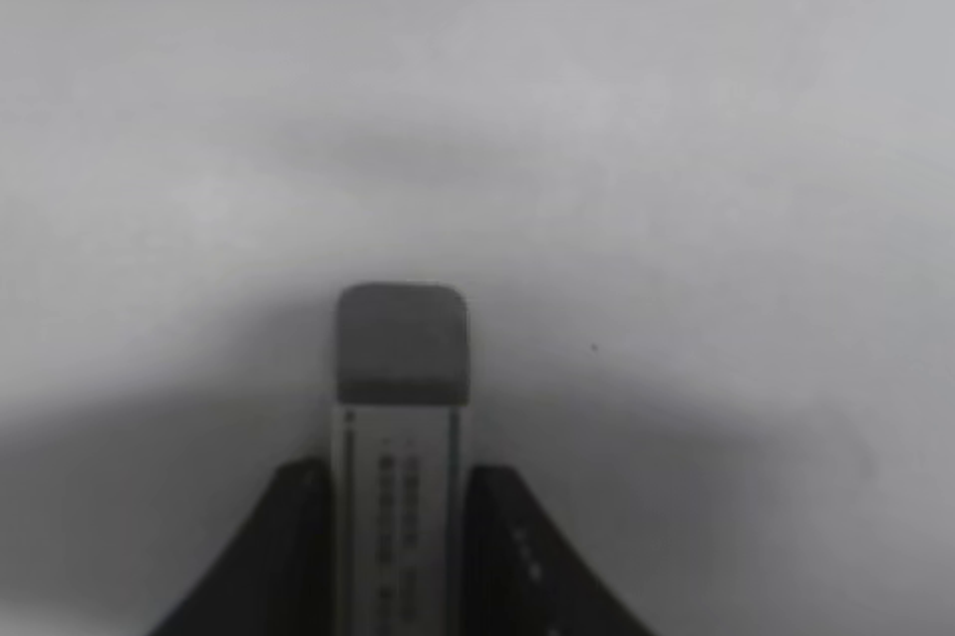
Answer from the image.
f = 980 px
How wide is the grey eraser near (399, 331), so I know how far to open the claw?
Answer:
1.5 centimeters
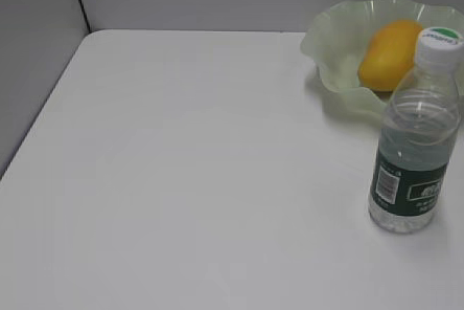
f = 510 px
How wide is the bottle, so I know how far to open the claw?
Answer:
5.4 centimeters
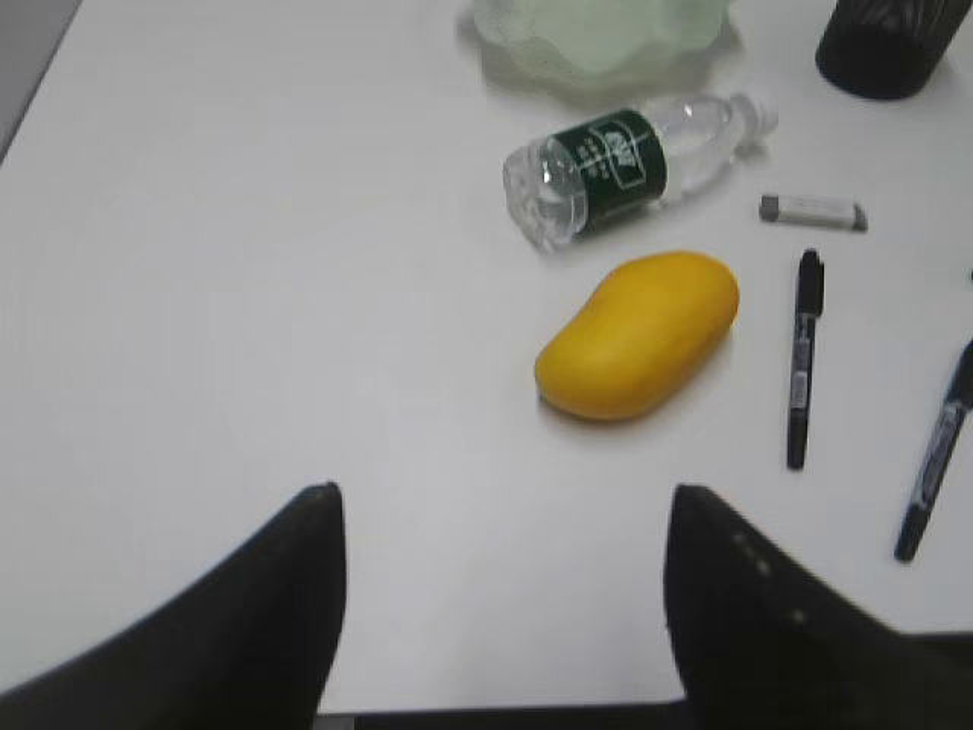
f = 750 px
How wide is the yellow mango, so I know how far to open the claw?
Answer:
6.2 centimeters
